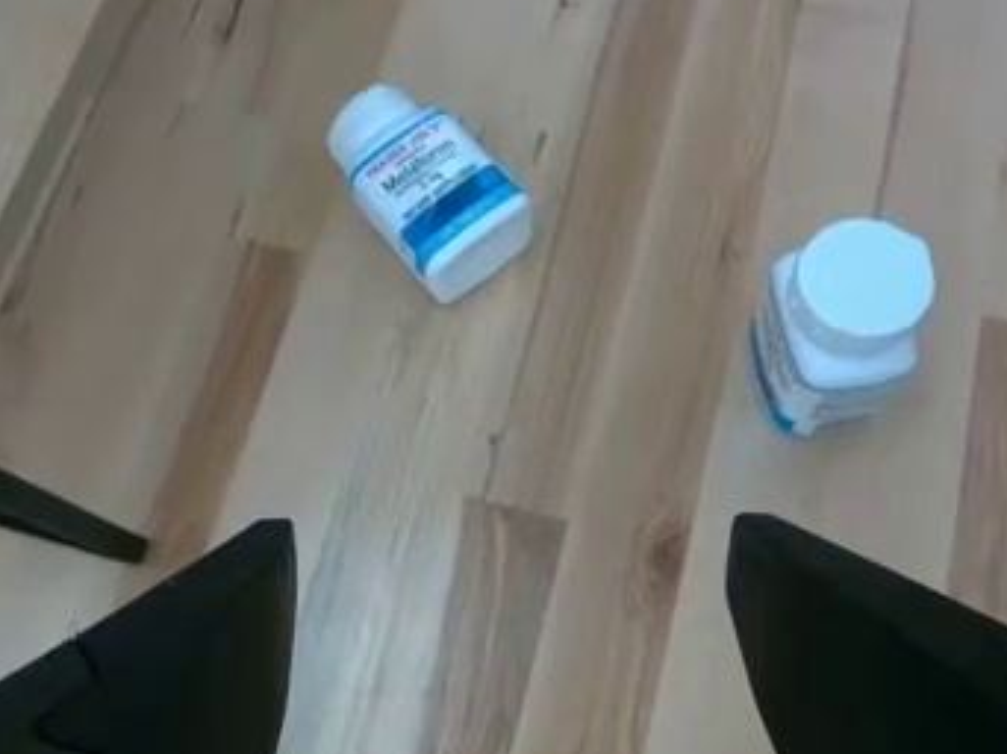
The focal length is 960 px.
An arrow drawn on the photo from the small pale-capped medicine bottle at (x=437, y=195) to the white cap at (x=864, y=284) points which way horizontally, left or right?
right
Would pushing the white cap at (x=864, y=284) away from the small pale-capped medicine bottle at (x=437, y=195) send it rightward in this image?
yes
